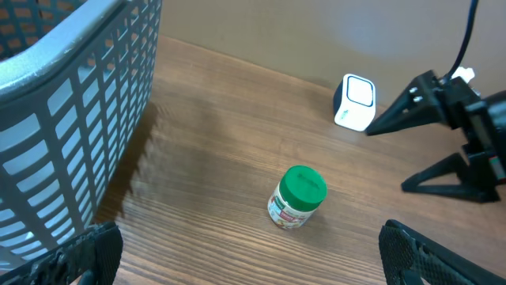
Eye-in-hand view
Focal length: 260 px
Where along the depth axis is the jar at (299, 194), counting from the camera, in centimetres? 35.4 centimetres
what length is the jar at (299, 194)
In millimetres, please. 104 millimetres
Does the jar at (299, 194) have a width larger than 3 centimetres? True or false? true
